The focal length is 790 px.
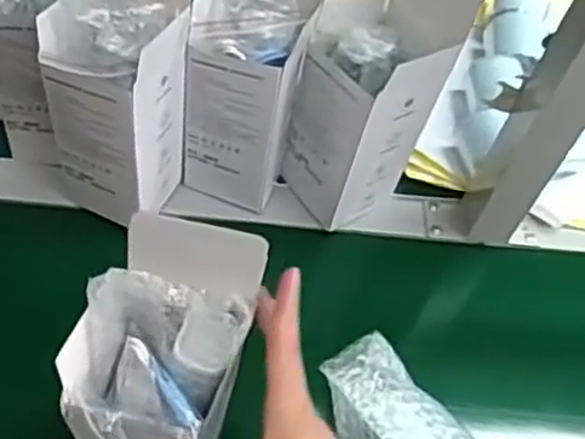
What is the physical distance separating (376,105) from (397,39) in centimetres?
6.2

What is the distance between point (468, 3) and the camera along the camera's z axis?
53.6cm

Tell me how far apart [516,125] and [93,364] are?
1.232ft

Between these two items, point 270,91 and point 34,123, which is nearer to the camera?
point 270,91

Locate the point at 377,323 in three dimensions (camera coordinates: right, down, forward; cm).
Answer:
(8.3, 10.2, 79.1)

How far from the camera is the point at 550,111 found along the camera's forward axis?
570mm

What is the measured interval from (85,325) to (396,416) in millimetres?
228

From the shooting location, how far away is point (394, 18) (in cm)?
59.0

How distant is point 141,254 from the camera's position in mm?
400

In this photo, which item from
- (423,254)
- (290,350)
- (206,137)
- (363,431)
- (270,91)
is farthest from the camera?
(423,254)

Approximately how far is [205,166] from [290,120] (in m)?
0.080

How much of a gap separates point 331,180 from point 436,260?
0.168 meters

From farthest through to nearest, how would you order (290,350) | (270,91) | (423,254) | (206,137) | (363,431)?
(423,254)
(206,137)
(270,91)
(363,431)
(290,350)

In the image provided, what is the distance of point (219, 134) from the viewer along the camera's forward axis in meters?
0.621

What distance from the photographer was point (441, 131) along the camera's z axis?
2.454 feet

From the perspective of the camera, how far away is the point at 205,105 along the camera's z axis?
0.602 metres

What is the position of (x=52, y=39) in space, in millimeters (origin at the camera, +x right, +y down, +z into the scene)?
(-163, -123, 524)

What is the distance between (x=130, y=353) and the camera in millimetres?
431

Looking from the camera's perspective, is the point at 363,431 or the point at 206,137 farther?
the point at 206,137

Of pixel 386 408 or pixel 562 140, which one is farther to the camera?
pixel 562 140

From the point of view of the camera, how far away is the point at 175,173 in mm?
657

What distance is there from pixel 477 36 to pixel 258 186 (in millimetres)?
296

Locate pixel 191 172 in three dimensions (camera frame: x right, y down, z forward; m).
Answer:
(-0.085, -0.040, 0.663)
